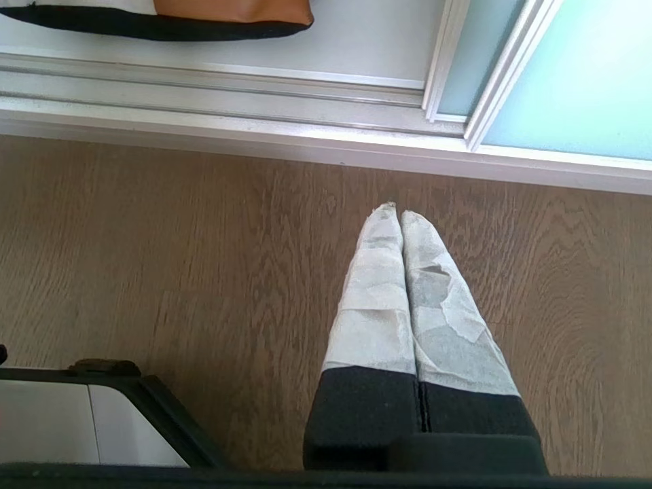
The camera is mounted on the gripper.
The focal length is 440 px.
(1) Which is further into the scene, the sliding wardrobe door at pixel x=634, y=75 or the surface at x=375, y=142?
Solution: the surface at x=375, y=142
(2) At what distance from the camera does the surface at x=362, y=123 appear? (in metres)
Solution: approximately 0.610 meters
(3) Could you estimate how far the surface at x=312, y=241 is from the camera? (in metres)
Solution: approximately 0.649 meters
(4) Could you estimate how far the surface at x=204, y=80 is from the camera? (in metres)
Solution: approximately 0.641 meters
(5) Is distance camera to the surface at x=135, y=284 smaller than 1 meter? (Y/N)
Solution: Y
